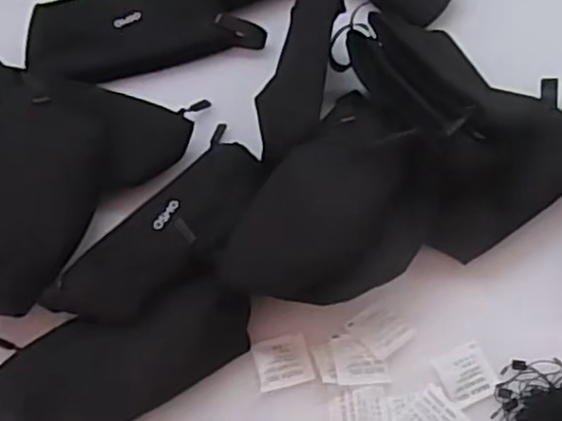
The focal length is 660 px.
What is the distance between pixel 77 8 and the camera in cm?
67.2

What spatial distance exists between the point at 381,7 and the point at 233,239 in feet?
1.061

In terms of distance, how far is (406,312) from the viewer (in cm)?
49.5

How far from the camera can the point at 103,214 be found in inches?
21.63

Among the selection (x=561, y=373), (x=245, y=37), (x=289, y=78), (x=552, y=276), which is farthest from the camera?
(x=245, y=37)

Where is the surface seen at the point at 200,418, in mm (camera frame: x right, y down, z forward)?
(-55, 145, 464)

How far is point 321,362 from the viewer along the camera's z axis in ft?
1.578

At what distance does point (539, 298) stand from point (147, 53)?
43.3cm

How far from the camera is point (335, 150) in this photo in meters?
0.513

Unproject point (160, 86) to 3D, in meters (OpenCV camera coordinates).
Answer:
(-0.111, -0.116, 0.651)

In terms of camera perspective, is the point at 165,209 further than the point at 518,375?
Yes

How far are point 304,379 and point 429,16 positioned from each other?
15.63 inches

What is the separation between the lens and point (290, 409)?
46.6 cm

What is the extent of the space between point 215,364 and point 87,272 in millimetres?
122

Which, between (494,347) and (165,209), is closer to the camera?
(494,347)

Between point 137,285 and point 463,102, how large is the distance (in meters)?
0.283

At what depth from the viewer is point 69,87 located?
58.1cm

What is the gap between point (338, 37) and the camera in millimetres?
623

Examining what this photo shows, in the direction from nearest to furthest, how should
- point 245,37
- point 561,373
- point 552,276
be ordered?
1. point 561,373
2. point 552,276
3. point 245,37

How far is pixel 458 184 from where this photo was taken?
1.629ft

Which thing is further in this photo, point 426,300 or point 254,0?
point 254,0

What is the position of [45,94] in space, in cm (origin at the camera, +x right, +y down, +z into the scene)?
(-19.0, -9.4, 57.2)

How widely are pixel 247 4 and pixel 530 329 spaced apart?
0.435 meters
